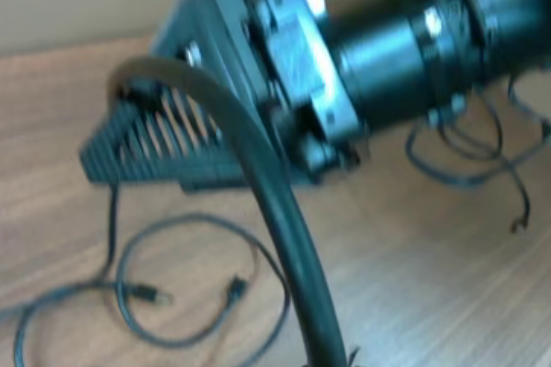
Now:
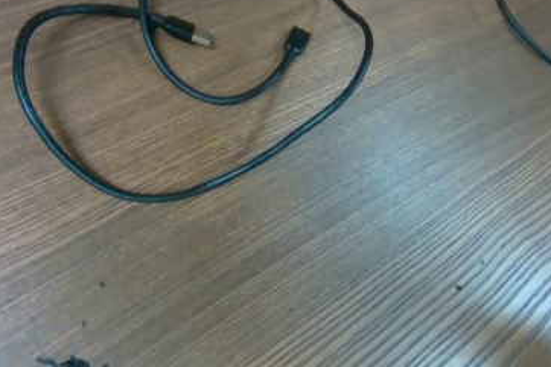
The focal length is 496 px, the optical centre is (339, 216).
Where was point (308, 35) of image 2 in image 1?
[245, 282]
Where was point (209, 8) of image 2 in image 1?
[168, 268]
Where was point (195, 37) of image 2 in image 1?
[158, 297]
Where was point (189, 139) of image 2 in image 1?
out of view
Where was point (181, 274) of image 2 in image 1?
out of view
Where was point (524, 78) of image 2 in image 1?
[430, 280]
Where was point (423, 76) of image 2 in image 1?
[344, 294]
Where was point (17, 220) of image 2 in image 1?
out of view
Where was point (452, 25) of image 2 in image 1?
[364, 248]
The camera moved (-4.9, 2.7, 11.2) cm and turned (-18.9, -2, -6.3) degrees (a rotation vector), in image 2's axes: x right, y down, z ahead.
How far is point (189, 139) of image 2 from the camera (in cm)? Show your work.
In image 1: out of view, so can't triangulate
Estimated depth ≈ 33.1 cm
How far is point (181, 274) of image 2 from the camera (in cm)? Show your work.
In image 1: out of view, so can't triangulate
Estimated depth ≈ 31.5 cm
